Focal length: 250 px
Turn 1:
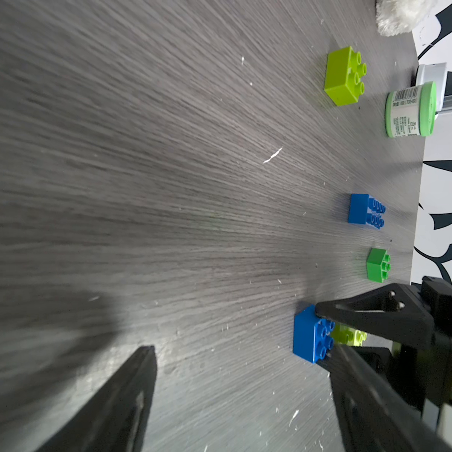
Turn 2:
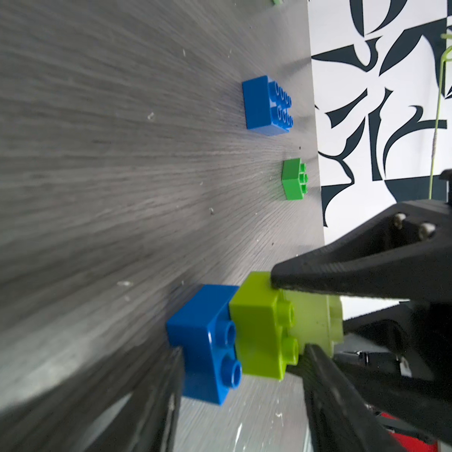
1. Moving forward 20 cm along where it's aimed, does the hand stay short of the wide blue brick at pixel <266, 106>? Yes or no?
no
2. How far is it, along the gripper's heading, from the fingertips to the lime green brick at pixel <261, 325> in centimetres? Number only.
0.5
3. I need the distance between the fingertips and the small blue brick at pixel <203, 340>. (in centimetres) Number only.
1.9
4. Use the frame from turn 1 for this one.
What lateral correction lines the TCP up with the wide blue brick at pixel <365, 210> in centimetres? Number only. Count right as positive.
+13.8
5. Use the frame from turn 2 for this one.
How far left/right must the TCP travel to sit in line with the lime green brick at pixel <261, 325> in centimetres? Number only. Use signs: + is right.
+0.9
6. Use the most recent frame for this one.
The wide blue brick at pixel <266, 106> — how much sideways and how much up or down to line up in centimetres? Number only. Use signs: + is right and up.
[+1.9, +7.4]
